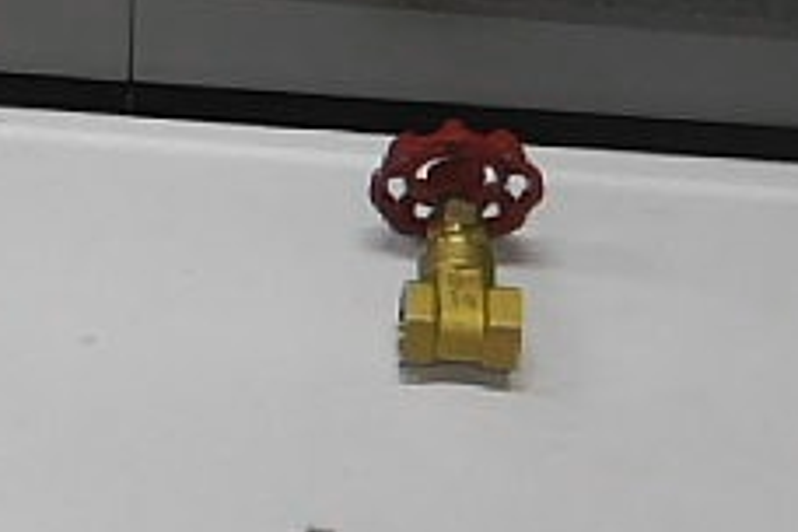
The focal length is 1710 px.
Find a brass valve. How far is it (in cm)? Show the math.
Location: (453, 187)
Edge pixels: (448, 363), (459, 122)
Size in the image = √((459 - 448)² + (363 - 122)²) = 241 px
Real size ≈ 7.4 cm
Distance = focal length × real size / size in the image = 1710 × 7.4 / 241 = 52.5 cm
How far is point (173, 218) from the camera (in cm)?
54.3
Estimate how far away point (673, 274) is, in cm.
53.6
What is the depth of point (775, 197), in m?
0.570
